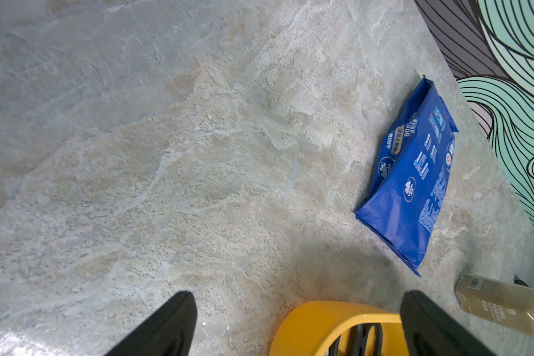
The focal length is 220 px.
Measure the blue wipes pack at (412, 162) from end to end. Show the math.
Actual size ≈ 20.1 cm
Edges: (387, 244), (435, 88)
Size in pixels = √((435 - 387)² + (244 - 88)²) = 163 px
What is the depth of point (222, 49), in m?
0.186
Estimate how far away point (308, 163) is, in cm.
22.0
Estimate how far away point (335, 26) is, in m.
0.255
